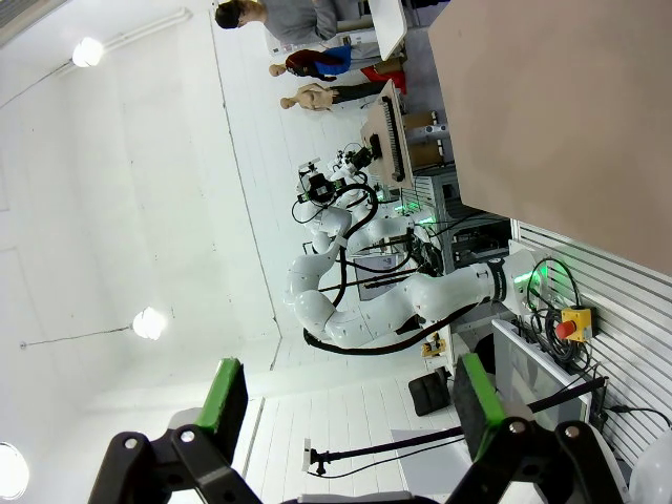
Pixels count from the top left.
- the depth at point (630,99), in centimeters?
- 37.2 centimeters
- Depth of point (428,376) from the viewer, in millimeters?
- 3339 millimeters
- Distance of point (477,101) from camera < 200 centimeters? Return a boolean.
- true
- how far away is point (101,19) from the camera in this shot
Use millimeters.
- 3576 millimeters
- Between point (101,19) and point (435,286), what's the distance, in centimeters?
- 532.6 centimeters
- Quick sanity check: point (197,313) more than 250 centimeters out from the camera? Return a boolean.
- true
